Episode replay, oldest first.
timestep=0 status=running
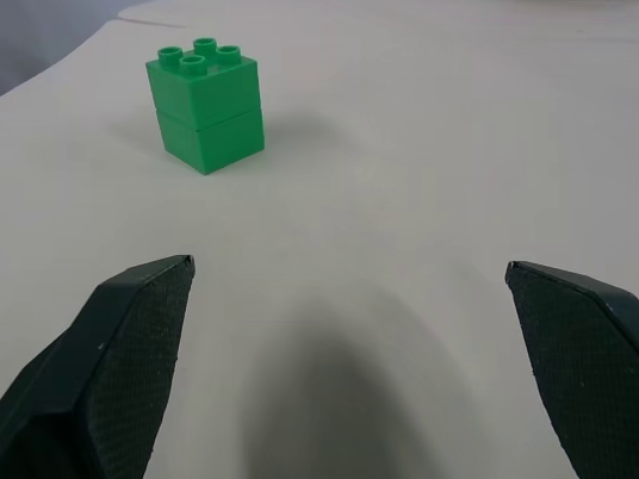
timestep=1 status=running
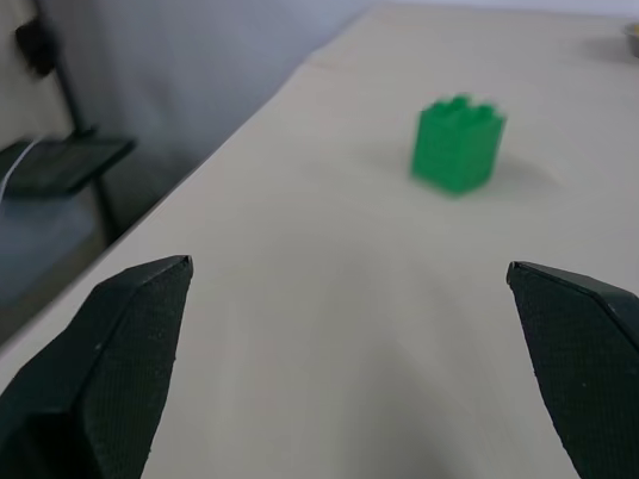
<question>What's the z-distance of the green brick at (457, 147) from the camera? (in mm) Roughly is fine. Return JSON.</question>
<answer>{"result_mm": 253}</answer>
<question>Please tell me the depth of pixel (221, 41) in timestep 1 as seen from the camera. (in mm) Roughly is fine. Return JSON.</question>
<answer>{"result_mm": 835}</answer>
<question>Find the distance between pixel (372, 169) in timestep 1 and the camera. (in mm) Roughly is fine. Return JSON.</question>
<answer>{"result_mm": 289}</answer>
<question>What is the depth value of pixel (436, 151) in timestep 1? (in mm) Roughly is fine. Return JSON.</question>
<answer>{"result_mm": 265}</answer>
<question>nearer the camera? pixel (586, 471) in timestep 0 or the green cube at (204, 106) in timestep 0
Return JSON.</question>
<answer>{"result": "pixel (586, 471) in timestep 0"}</answer>
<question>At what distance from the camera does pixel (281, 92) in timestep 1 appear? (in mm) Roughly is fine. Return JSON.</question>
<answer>{"result_mm": 420}</answer>
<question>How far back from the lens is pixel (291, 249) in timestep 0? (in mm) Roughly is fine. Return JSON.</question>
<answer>{"result_mm": 170}</answer>
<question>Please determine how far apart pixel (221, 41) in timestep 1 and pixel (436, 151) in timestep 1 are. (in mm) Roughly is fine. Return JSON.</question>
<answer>{"result_mm": 689}</answer>
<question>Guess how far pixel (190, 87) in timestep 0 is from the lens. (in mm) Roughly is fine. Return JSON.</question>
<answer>{"result_mm": 192}</answer>
